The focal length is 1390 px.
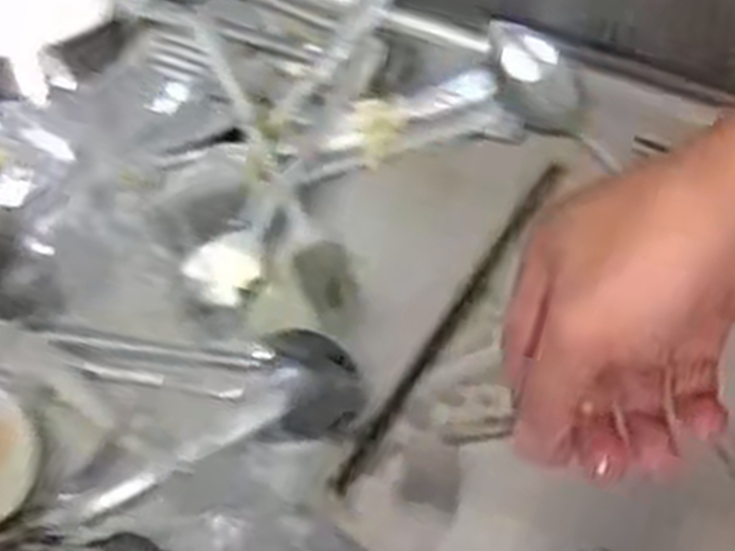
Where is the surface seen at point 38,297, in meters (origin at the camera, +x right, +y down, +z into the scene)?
(-0.155, 0.011, 0.684)

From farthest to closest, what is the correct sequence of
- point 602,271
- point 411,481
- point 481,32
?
point 481,32, point 411,481, point 602,271

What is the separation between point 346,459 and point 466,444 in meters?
0.056

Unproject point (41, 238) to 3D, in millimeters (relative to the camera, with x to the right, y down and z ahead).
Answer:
(-154, -17, 692)

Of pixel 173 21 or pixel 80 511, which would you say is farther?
pixel 173 21

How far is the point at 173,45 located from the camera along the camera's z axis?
28.59 inches

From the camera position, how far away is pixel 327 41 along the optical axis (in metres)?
0.716

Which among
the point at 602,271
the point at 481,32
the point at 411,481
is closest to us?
the point at 602,271

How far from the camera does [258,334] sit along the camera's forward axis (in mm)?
665

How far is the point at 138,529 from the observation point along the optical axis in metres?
0.641

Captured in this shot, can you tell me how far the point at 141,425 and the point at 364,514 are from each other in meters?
0.113

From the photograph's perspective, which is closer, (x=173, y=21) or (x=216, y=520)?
(x=216, y=520)

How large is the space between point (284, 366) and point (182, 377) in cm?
5.2

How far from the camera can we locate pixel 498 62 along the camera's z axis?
0.691m

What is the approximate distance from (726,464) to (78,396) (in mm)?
303

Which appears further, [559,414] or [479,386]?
[479,386]

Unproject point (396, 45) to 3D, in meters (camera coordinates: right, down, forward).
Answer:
(0.015, -0.113, 0.705)

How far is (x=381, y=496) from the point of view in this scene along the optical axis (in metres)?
0.635

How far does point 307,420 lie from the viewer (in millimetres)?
646

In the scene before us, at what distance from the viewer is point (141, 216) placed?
0.698 metres

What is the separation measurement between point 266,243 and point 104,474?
0.132 metres

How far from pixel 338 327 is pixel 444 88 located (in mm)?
131

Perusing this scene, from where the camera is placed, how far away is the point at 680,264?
0.412m
